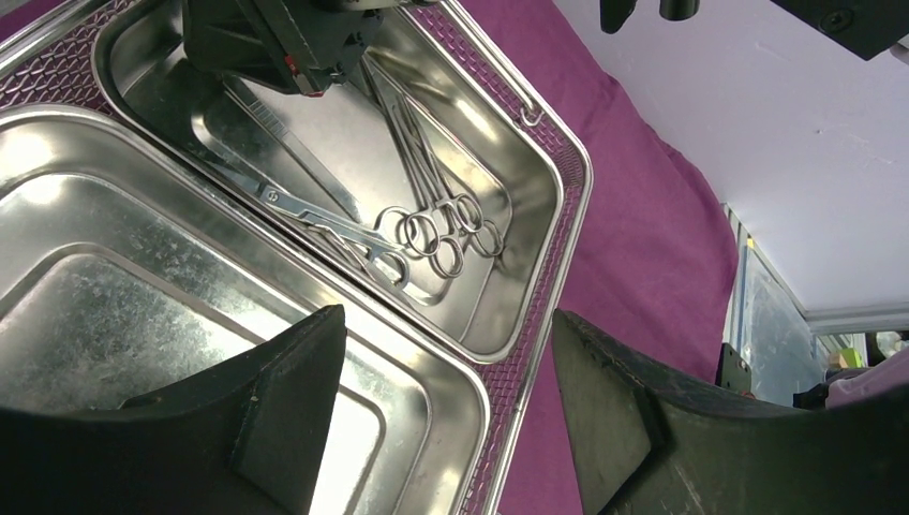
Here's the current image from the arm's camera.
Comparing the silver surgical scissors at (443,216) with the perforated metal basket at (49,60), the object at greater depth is the silver surgical scissors.
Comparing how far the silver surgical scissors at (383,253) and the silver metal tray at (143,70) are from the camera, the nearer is the silver metal tray.
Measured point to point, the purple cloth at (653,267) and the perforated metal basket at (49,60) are 48.0 cm apart.
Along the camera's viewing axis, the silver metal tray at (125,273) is 19.7 cm out.
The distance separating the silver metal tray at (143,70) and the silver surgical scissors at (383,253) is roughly 14.8 cm.
